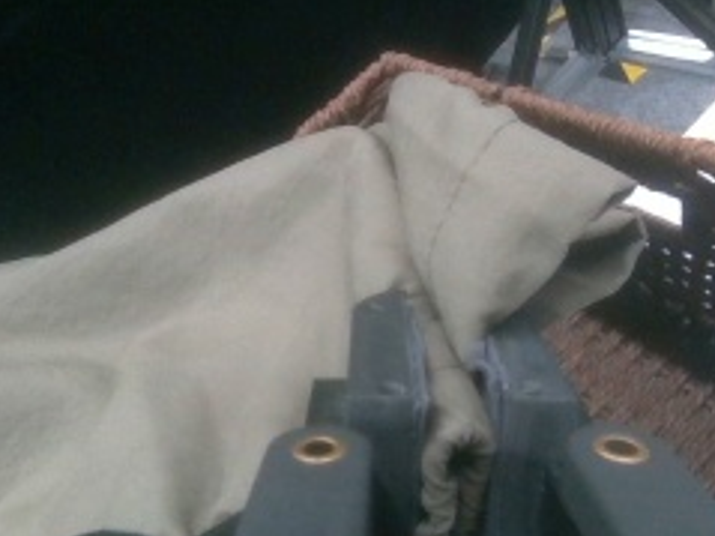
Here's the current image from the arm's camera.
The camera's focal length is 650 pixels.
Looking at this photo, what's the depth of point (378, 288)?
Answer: 0.102 m
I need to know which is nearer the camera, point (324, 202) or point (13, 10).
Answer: point (324, 202)
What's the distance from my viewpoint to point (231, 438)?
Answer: 0.122 m
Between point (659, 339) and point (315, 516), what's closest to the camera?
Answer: point (315, 516)
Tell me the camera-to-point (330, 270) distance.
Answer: 0.132 m
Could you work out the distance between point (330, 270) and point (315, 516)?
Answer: 0.075 m
